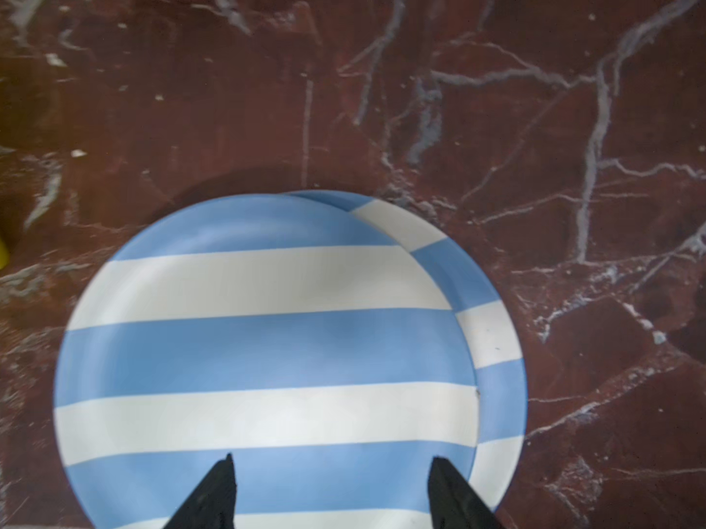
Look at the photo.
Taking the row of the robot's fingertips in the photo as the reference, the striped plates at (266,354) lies above it.
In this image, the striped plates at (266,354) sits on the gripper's left.
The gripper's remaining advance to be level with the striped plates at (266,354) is 2.8 inches.
